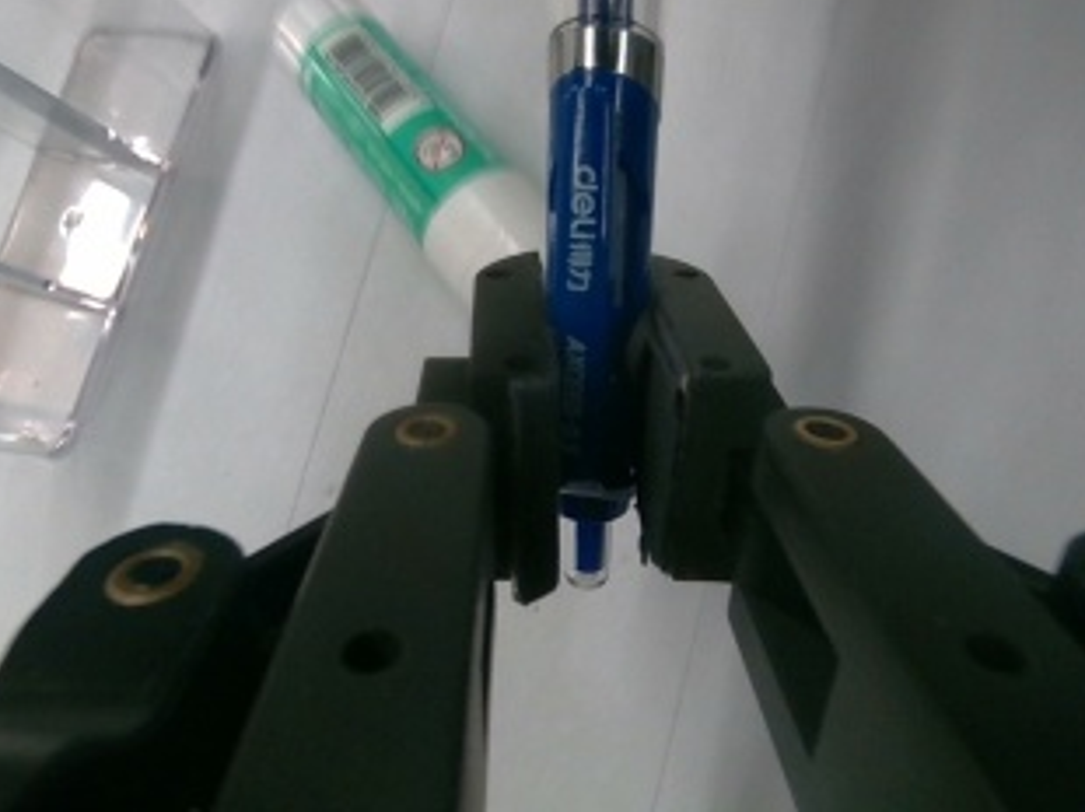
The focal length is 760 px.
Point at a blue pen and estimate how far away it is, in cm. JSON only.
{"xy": [596, 267], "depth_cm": 9.4}
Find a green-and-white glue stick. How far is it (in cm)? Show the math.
Position in the image: (404, 120)
Endpoints: (365, 165), (446, 98)
Span in the image = sqrt((446 - 365)**2 + (165 - 98)**2) = 105 px
Physical span ~ 2.2 cm
Distance from the camera = focal length * physical span / span in the image = 760 * 2.2 / 105 = 15.9 cm
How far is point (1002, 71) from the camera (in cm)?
13.9
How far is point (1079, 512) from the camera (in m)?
0.12
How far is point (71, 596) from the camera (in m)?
0.06
